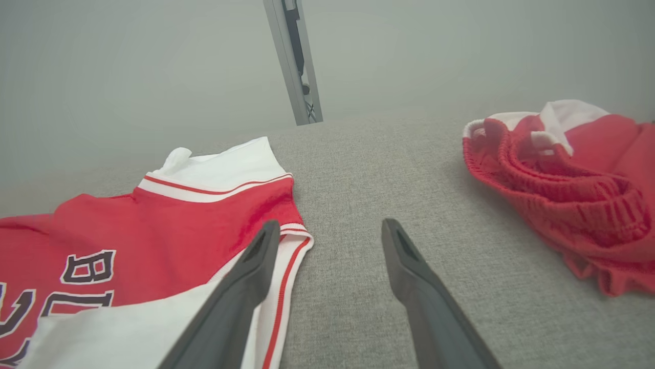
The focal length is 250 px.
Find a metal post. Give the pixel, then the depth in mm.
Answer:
(297, 61), 577 mm

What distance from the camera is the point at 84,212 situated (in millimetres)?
224

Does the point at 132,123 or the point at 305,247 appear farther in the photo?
the point at 132,123

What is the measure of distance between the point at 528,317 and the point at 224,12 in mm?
664

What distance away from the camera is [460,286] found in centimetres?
13.7

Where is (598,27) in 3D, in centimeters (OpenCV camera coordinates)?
(61.4, -40.0, 52.0)

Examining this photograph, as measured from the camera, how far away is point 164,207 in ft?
0.728

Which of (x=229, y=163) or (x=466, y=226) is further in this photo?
(x=229, y=163)

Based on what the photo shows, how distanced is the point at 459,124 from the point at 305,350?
277mm

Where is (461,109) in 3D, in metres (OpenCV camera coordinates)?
(0.173, -0.122, 0.319)

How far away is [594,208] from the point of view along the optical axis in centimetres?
11.0

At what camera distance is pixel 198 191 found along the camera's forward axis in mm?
230

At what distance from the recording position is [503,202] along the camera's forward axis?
177 mm

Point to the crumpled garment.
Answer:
[563,175]

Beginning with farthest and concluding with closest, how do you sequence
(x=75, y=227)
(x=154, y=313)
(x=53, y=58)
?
(x=53, y=58) → (x=75, y=227) → (x=154, y=313)

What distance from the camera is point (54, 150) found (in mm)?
663

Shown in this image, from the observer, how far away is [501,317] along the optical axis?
0.123 meters

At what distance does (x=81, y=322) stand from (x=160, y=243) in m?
0.065

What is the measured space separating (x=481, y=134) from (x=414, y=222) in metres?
0.082
